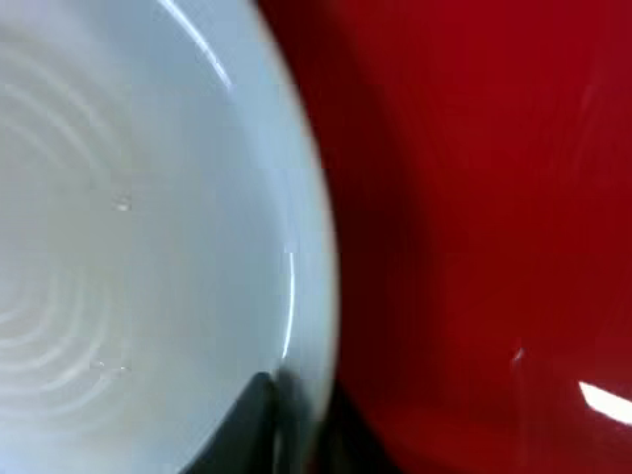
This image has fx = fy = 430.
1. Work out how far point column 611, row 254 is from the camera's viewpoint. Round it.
8cm
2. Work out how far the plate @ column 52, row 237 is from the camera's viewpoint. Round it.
11cm
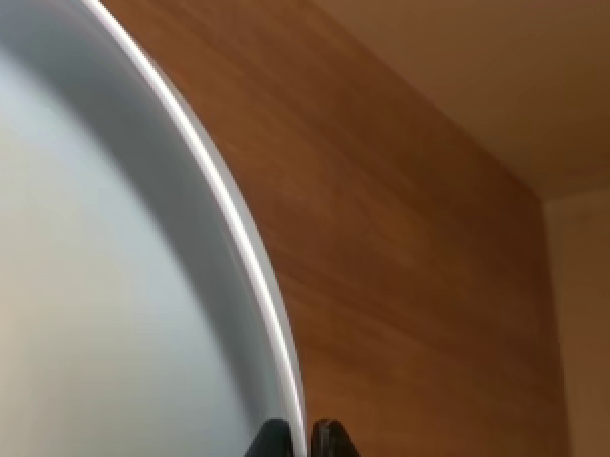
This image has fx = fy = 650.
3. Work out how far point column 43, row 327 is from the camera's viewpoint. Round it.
11cm
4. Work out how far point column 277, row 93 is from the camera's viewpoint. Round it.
46cm
